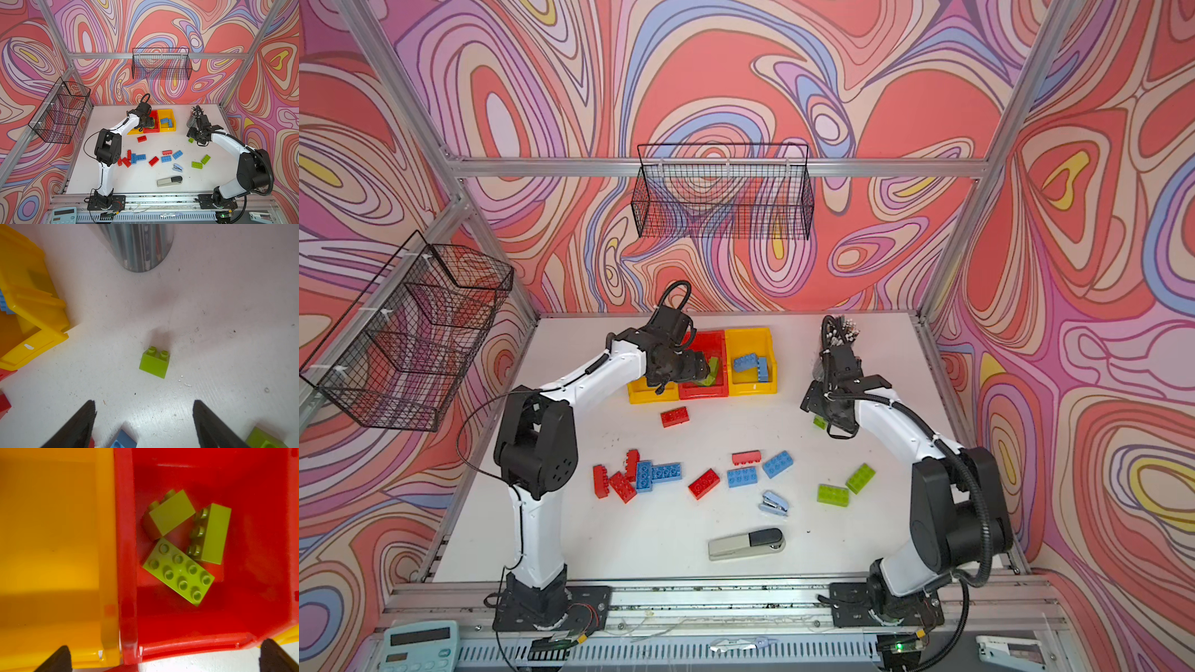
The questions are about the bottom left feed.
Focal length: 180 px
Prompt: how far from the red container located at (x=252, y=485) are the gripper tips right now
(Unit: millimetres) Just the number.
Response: 142

